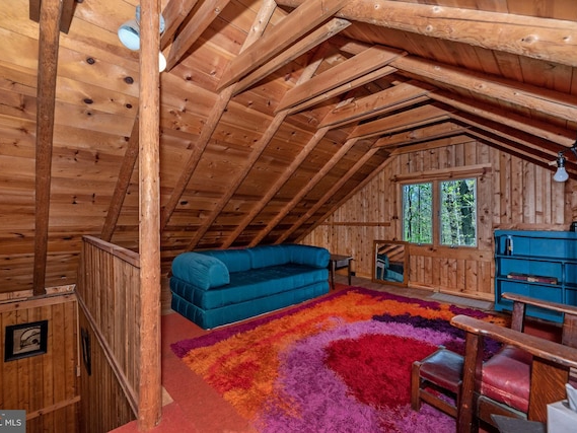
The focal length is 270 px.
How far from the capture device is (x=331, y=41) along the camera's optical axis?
2.44 meters

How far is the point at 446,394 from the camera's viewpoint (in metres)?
1.76

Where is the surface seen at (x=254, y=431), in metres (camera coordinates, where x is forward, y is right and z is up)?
(1.58, -0.20, -1.27)

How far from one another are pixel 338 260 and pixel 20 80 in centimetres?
443

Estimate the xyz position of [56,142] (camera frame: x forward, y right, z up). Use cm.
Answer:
(220, -195, 62)

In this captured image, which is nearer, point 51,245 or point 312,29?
point 312,29

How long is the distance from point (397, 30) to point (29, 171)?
121 inches

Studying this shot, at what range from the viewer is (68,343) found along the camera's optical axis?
159 inches

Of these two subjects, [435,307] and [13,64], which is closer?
[13,64]

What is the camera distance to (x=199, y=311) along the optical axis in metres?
3.05

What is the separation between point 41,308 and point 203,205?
2.85 metres

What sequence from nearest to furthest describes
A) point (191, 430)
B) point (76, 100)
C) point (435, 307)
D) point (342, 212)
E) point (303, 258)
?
point (191, 430), point (76, 100), point (435, 307), point (303, 258), point (342, 212)

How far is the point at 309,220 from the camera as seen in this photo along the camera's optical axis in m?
5.98

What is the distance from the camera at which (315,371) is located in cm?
219

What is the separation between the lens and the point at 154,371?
1545 mm

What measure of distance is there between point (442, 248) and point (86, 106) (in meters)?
5.18

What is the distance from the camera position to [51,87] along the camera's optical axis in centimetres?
180

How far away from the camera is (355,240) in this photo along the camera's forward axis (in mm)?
5796

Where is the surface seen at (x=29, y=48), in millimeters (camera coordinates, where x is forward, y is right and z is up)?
(1666, -1655, 1078)

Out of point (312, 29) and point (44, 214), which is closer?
point (312, 29)

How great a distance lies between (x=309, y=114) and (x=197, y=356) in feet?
9.63

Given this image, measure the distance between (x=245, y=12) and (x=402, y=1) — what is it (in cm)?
128

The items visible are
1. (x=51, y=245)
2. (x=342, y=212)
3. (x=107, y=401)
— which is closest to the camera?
(x=107, y=401)
